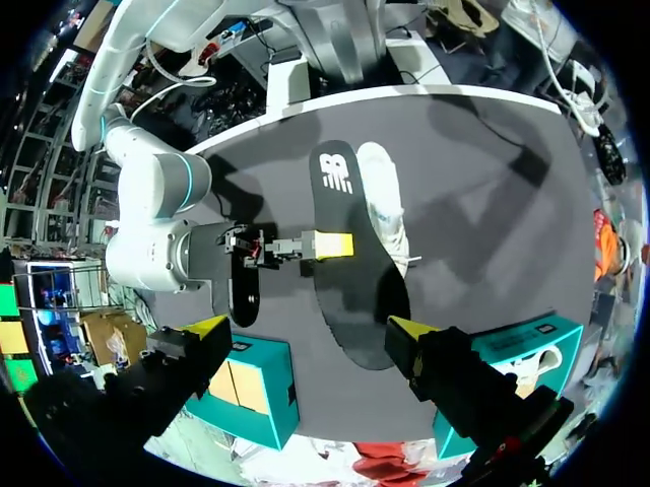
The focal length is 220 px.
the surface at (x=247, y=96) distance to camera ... 1.419 m
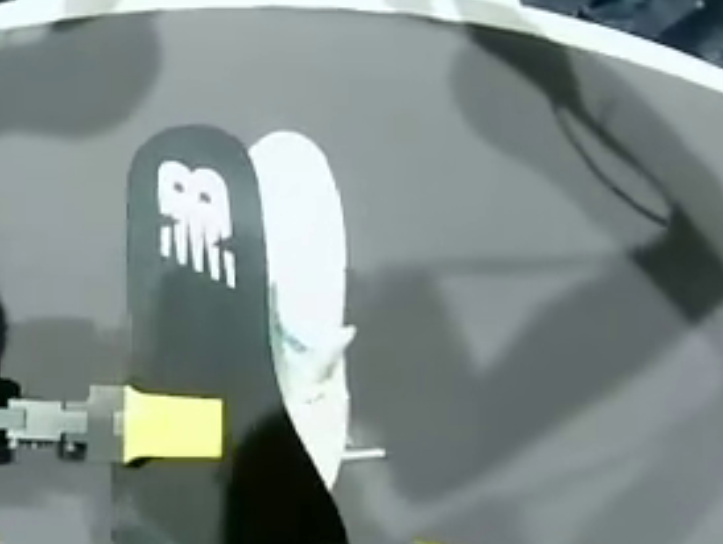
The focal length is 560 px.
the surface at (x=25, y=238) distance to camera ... 0.437 m
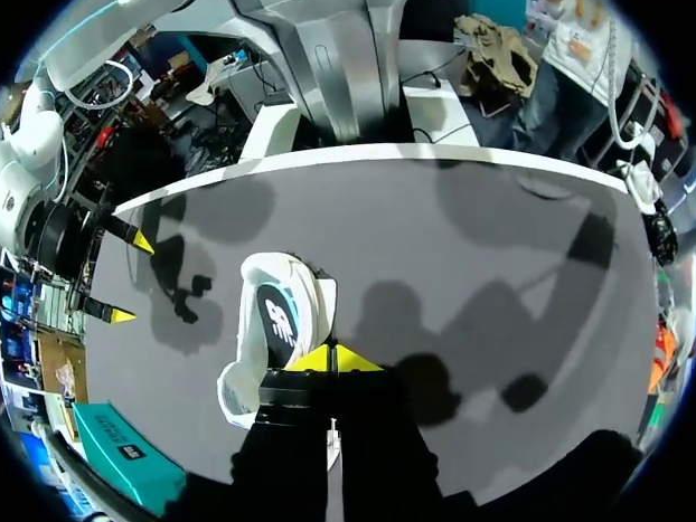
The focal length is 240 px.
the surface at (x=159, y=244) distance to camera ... 0.411 m
